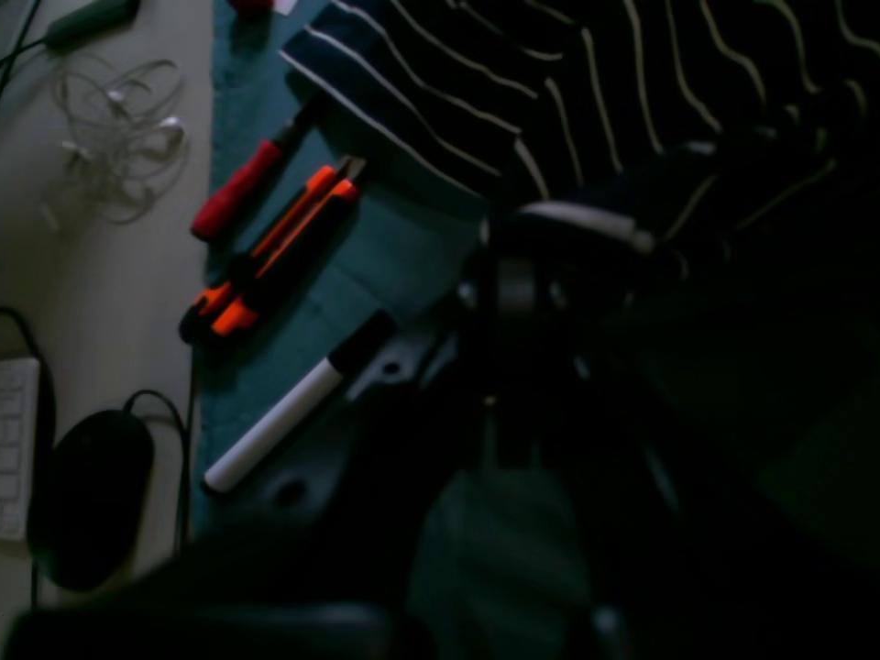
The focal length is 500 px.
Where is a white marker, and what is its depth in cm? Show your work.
Position in the image: (251, 455)
Opposite edges: (208, 489), (390, 318)
Size in the image = √((390 − 208)² + (489 − 318)²) = 250 px
True size ≈ 14.0 cm
Depth = focal length × true size / size in the image = 500 × 14.0 / 250 = 28.0 cm
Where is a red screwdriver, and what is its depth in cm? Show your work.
Position in the image: (219, 212)
Opposite edges: (198, 237), (317, 98)
Size in the image = √((317 − 198)² + (237 − 98)²) = 183 px
True size ≈ 12.5 cm
Depth = focal length × true size / size in the image = 500 × 12.5 / 183 = 34.2 cm
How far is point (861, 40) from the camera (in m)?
0.222
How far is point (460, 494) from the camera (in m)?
0.254
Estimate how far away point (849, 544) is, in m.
0.199
